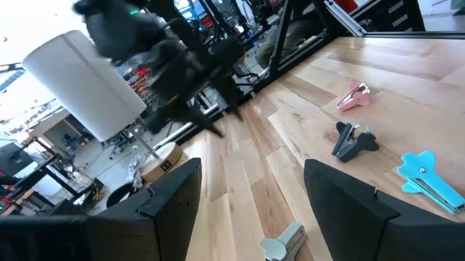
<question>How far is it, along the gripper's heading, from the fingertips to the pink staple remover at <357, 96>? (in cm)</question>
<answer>Approx. 28.0 cm</answer>
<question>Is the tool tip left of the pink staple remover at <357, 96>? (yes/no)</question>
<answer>Yes</answer>
